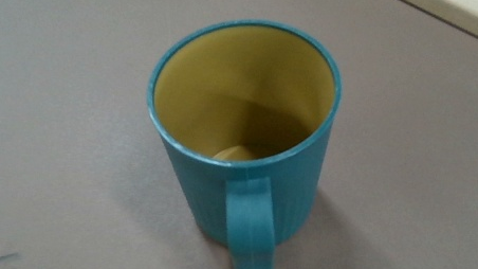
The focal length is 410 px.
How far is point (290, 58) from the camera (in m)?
0.20
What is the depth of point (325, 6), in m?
0.35
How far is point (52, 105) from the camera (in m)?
0.31
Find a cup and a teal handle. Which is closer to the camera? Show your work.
Cup: at (244, 92), depth ≈ 22.7 cm
Teal handle: at (247, 196), depth ≈ 15.7 cm
Compare the depths: 15.7 < 22.7
Closer: teal handle
